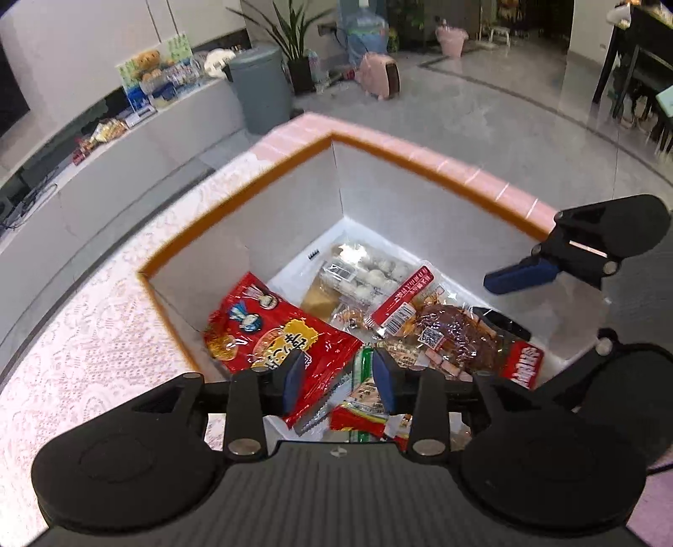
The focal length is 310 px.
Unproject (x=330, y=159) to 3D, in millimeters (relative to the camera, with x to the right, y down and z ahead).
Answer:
(-7, -110, 272)

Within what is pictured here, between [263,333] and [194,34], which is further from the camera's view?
[194,34]

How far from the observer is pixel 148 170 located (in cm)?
114.4

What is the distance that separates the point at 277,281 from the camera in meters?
0.29

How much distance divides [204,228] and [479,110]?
1.51m

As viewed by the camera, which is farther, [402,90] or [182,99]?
[402,90]

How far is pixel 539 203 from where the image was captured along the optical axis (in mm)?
323

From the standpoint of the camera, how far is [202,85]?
3.656ft

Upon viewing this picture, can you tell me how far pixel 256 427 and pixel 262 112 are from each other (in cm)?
142.9

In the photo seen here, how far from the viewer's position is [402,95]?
1.38 meters

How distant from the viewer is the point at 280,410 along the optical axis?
0.09 meters

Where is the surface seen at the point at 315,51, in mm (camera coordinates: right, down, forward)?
(-143, -1408, 1558)

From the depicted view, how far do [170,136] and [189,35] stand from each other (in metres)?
0.58

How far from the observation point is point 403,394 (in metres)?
0.09

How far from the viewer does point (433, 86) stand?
4.676 feet

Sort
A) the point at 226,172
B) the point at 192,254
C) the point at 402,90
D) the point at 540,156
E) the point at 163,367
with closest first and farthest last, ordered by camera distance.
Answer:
the point at 192,254, the point at 163,367, the point at 226,172, the point at 540,156, the point at 402,90

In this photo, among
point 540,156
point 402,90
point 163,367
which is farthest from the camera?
point 402,90

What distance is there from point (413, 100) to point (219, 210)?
1463mm

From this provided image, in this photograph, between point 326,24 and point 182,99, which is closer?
point 182,99

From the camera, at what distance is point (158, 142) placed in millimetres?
1105

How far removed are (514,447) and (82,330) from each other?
0.44 meters

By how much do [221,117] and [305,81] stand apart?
529mm

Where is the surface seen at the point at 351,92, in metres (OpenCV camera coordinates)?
(0.069, -0.995, 1.452)
